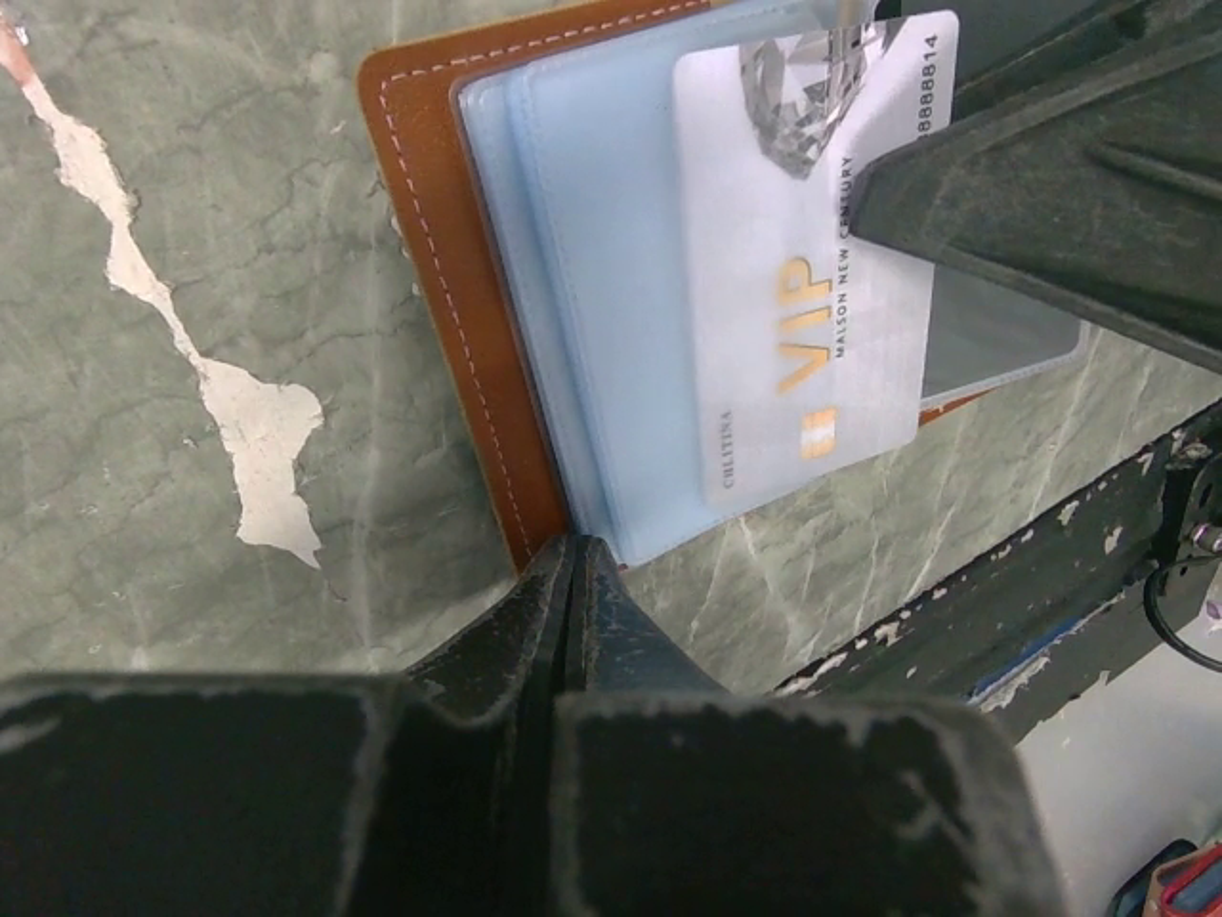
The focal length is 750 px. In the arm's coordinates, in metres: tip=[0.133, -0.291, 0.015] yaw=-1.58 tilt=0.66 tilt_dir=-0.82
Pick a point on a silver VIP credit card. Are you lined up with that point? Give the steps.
Silver VIP credit card: pixel (812, 268)
Going straight down, the gripper lands at: (592, 536)
Gap right in the picture ≈ 0.038 m
Gap up in the picture ≈ 0.054 m
Picture right, in the arm's axes = (cos(yaw), sin(yaw)) = (cos(-1.58), sin(-1.58)) = (-0.009, -1.000)
Picture up, in the arm's axes = (-sin(yaw), cos(yaw)) = (1.000, -0.009)
Move = gap right * picture right + gap up * picture up = 0.038 * (-0.009, -1.000) + 0.054 * (1.000, -0.009) = (0.054, -0.038) m
New position = tip + move = (0.133, -0.291) + (0.054, -0.038) = (0.187, -0.329) m
Length of the move = sqrt(0.054^2 + (-0.038)^2) = 0.066 m
Lined up (within 0.02 m)? 0.066 >= 0.02, so no
